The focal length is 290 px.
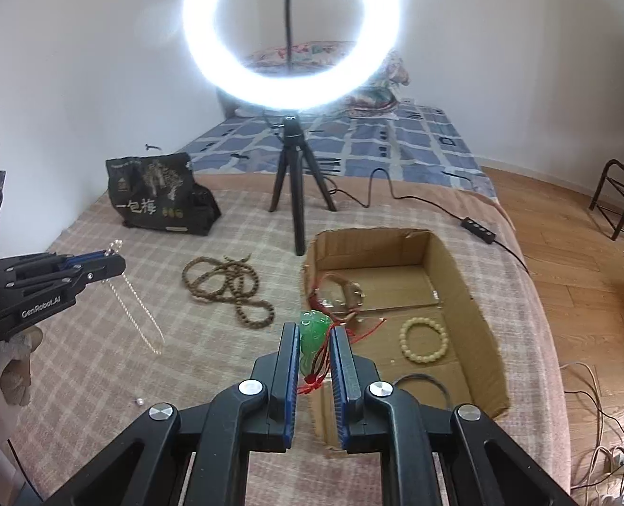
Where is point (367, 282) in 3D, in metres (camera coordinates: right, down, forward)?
(0.072, 0.039, 0.376)

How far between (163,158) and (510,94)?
1.711 metres

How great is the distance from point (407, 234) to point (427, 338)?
0.452 ft

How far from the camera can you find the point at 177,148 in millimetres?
937

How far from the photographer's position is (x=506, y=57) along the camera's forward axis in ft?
3.385

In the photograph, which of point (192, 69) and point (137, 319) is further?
point (192, 69)

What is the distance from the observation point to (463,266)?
396mm

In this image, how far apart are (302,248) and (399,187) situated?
27.2cm

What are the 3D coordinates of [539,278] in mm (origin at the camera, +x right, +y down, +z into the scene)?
(801, 87, 794)

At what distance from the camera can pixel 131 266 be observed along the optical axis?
16.69 inches

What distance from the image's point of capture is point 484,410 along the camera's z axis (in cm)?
21.3

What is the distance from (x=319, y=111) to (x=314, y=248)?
93.7 centimetres

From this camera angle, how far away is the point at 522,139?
1300 millimetres

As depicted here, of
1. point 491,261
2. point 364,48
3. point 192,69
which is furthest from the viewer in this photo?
point 192,69

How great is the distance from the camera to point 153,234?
1.623ft

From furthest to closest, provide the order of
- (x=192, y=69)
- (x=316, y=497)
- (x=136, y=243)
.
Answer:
(x=192, y=69), (x=136, y=243), (x=316, y=497)

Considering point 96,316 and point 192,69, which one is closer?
point 96,316

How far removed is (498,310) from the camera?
325 millimetres

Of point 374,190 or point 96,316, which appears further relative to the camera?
point 374,190

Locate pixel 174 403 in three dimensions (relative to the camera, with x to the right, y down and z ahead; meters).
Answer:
(-0.147, 0.161, 0.257)

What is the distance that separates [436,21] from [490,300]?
59.23 inches

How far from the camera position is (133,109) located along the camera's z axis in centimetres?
67.6

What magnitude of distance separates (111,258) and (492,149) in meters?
1.845
